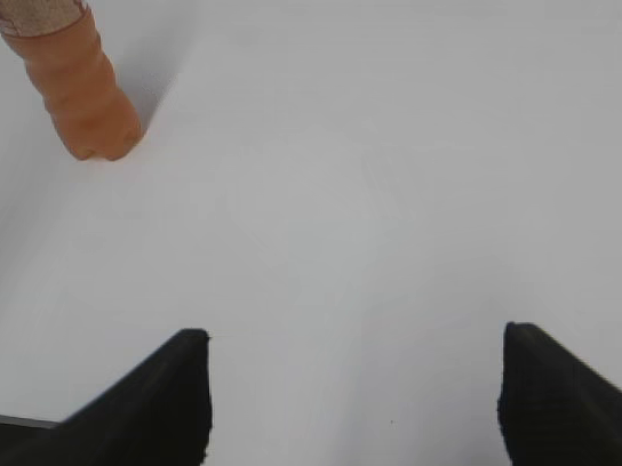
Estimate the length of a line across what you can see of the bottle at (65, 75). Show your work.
Actual span ≈ 5.2 cm
Opposite edges: (37, 89), (104, 56)
Span in the image = √((104 - 37)² + (89 - 56)²) = 75 px
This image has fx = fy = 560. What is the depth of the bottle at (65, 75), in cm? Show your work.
Distance = focal length · actual span / span in the image = 560 · 5.2 / 75 = 38.8 cm
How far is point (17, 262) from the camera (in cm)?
39.4
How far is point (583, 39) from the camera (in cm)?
55.8
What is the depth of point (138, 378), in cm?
9.5
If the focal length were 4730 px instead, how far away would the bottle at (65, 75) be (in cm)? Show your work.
Distance = focal length · actual span / span in the image = 4730 · 5.2 / 75 = 327.9 cm
